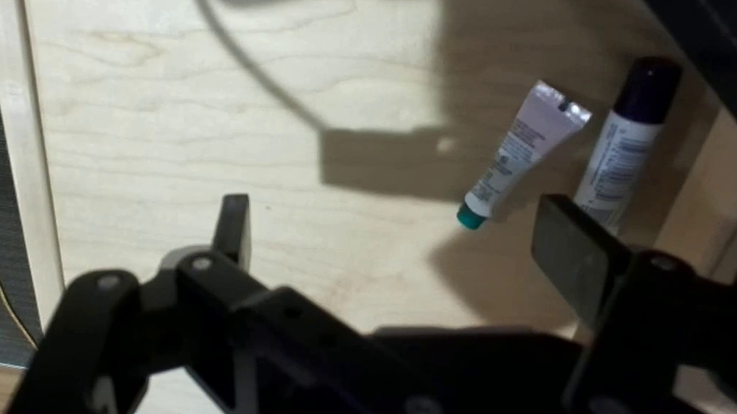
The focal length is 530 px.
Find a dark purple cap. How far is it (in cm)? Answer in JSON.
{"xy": [653, 79], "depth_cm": 19.1}
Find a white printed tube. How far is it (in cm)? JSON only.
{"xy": [550, 119], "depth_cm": 21.0}
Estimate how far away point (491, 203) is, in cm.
23.7
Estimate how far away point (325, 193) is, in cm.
25.5
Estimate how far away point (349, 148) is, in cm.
24.1
